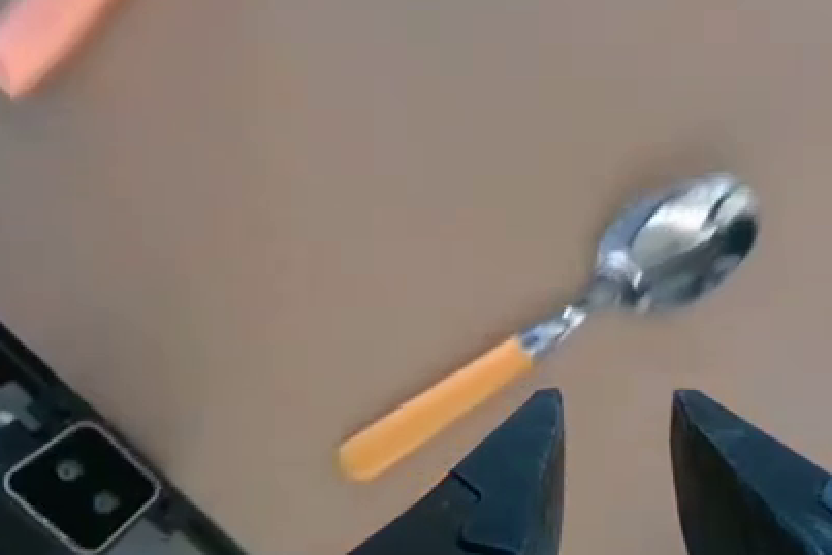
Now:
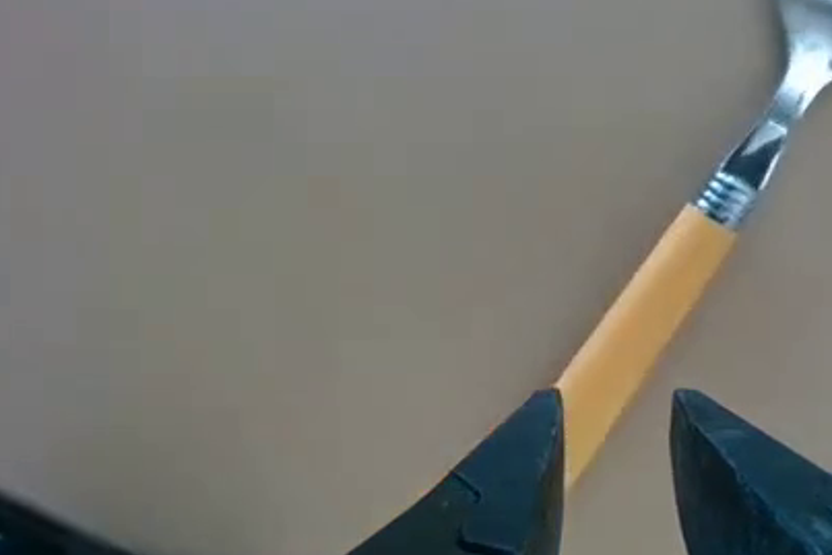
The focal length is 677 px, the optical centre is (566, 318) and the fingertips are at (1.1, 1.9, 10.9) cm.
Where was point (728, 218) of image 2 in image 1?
[535, 349]
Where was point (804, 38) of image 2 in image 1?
[609, 271]
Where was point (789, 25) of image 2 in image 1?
[601, 262]
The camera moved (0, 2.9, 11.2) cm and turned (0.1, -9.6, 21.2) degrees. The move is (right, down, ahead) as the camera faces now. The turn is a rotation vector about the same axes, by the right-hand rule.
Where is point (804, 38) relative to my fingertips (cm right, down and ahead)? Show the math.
Match in image 1: (609, 271)
Lens distortion: small
Without the rotation = (609, 271) rotated by (-0.1, 9.6, -21.2) degrees = (702, 237)
Parallax in y = 237 - 38 = 199 px
Pixels from centre = 237 - 318 = -81 px
Depth = (focal length · move down - pixels from centre · move ahead) / parallax = (677 · 2.9 - (-81) · 11.2) / 199 = (1963.3 - (-907.2)) / 199 = 2870.5 / 199 = 14.4 cm
Right of the camera = (x - centre x) · depth / focal length = (804 - 566) · 14.4 / 677 = 5.1 cm
Down from the camera = (y - centre y) · depth / focal length = (38 - 318) · 14.4 / 677 = -6.0 cm
From the fingertips = (right, down, depth) - fingertips = (5.1, -6.0, 14.4) - (1.1, 1.9, 10.9) = (4.0, -7.9, 3.5) cm
Between the fingers? no
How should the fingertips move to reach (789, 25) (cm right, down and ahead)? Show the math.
Match in image 1: (601, 262)
Lens distortion: small
Without the rotation = (601, 262) rotated by (-0.1, 9.6, -21.2) degrees = (691, 232)
Parallax in y = 232 - 25 = 207 px
Pixels from centre = 232 - 318 = -86 px
Depth = (focal length · move down - pixels from centre · move ahead) / parallax = (677 · 2.9 - (-86) · 11.2) / 207 = (1963.3 - (-963.2)) / 207 = 2926.5 / 207 = 14.1 cm
Right of the camera = (x - centre x) · depth / focal length = (789 - 566) · 14.1 / 677 = 4.6 cm
Down from the camera = (y - centre y) · depth / focal length = (25 - 318) · 14.1 / 677 = -6.1 cm
From the fingertips = (right, down, depth) - fingertips = (4.6, -6.1, 14.1) - (1.1, 1.9, 10.9) = (3.5, -8.0, 3.2) cm
Between the fingers? no
